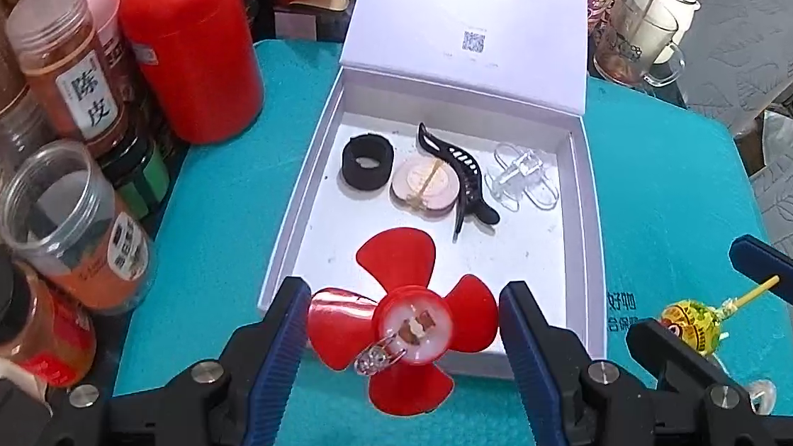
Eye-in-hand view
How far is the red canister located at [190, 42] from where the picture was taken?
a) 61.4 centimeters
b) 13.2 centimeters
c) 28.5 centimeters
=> c)
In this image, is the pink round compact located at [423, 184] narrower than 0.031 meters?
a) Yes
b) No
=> b)
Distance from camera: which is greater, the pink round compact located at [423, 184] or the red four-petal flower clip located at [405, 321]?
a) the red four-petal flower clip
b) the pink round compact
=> b)
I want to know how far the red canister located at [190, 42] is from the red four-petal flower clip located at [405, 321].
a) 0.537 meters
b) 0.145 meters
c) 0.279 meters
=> c)
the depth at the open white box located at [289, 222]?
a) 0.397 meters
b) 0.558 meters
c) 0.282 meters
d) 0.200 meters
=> c)
